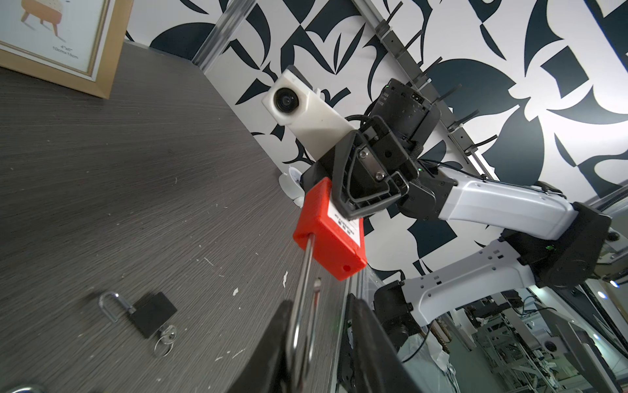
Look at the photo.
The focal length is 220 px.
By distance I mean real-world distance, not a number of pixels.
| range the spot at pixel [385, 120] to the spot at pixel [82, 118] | 39.6 centimeters |
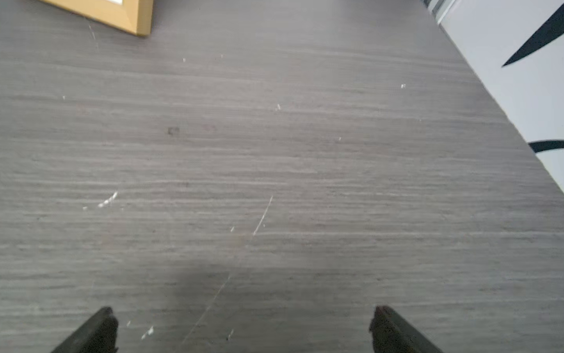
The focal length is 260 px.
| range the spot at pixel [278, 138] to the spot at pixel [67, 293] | 15.3 centimeters |
